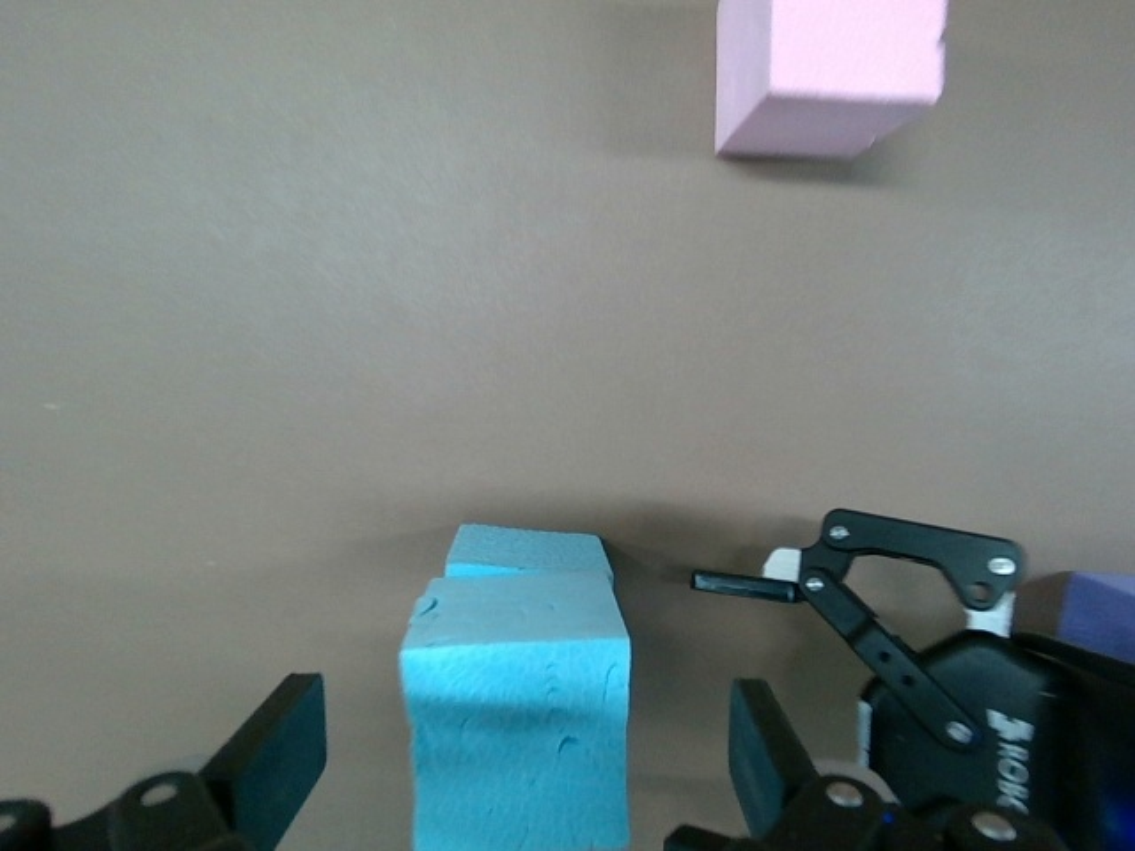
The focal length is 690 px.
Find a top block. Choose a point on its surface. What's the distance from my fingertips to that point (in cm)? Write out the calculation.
Where the fingertips would meet: at (529, 693), depth ≈ 16.4 cm
Top block: at (518, 718), depth ≈ 16.7 cm
Ahead = object depth - fingertip depth = 16.7 - 16.4 = 0.3 cm
Right of the fingertips ≈ -0.3 cm
Down from the fingertips ≈ 0.7 cm
Distance = sqrt(ahead^2 + right^2 + down^2) = sqrt(0.3^2 + (-0.3)^2 + 0.7^2) = 0.8 cm
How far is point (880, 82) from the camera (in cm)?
21.9
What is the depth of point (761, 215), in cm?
28.3
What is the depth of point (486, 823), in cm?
16.9
